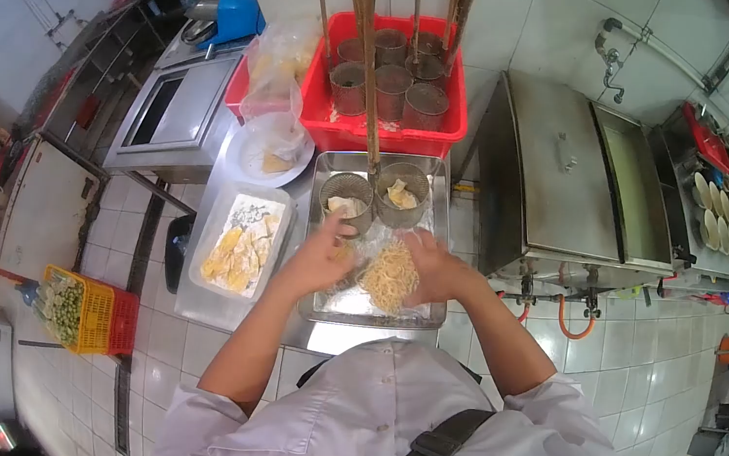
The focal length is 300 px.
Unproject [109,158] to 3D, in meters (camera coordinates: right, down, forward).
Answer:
(-0.903, -0.258, 0.762)

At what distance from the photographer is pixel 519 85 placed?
754 millimetres

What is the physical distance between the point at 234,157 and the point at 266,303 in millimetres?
446

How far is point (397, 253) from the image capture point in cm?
52.4

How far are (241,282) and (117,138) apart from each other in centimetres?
80.1

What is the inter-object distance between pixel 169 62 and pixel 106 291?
4.092ft

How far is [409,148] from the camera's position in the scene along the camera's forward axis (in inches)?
27.37

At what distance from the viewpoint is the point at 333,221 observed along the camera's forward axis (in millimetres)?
457

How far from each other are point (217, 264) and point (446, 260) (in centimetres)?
45.6

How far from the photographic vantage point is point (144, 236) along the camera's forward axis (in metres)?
1.59

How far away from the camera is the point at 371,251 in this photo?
2.015 ft

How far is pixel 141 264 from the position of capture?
60.42 inches

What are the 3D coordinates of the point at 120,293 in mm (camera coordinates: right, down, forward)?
(-1409, 376, 1291)

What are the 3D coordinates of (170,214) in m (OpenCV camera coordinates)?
(-1.181, -0.088, 1.563)

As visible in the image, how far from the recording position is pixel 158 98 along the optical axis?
2.815 feet

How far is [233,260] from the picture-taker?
0.59m
